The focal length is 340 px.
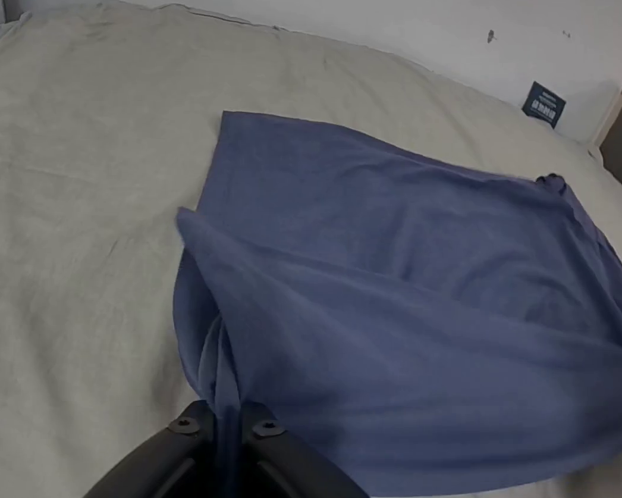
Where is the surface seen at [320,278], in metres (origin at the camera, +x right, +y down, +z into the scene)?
(0.006, 0.018, 0.212)

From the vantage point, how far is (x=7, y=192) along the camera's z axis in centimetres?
19.7

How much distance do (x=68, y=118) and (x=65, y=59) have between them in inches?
9.20

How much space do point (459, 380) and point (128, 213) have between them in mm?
259

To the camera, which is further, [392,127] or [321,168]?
[392,127]

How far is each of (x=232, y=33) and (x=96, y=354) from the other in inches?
28.33

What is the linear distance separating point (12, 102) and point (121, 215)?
0.902 ft

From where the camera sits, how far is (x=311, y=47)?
0.689 m

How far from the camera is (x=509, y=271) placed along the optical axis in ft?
0.959

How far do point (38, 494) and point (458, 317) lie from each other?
10.97 inches

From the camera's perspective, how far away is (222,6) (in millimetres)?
830

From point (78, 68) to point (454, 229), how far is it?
0.529 m

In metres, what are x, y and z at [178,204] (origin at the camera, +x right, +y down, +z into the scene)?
(-0.099, -0.034, 0.242)

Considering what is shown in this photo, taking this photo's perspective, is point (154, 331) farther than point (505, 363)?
No

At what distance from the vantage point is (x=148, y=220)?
224 millimetres

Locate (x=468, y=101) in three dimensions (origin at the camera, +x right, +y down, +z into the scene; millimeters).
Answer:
(402, -353, 742)

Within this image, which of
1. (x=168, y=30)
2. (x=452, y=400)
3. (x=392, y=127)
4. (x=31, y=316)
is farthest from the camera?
(x=168, y=30)

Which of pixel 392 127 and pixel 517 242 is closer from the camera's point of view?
pixel 517 242

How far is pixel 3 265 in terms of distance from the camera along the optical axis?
0.161 metres

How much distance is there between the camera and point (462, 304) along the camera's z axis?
24.7 centimetres

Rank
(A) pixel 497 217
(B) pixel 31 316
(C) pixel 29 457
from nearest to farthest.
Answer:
(C) pixel 29 457 < (B) pixel 31 316 < (A) pixel 497 217

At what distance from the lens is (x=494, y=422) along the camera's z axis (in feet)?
0.623

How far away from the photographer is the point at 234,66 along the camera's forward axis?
1.522ft
